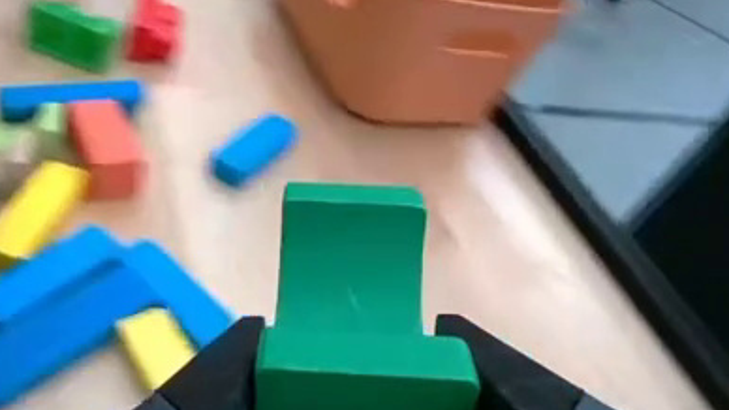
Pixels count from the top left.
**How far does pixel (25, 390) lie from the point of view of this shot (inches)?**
9.7 in.

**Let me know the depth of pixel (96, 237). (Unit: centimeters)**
31.1 cm.

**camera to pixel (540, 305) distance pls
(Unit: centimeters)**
41.2 cm.

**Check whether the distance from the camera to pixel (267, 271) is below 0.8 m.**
Yes.

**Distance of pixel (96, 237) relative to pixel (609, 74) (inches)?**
117.2 in.

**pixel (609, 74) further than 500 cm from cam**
No.

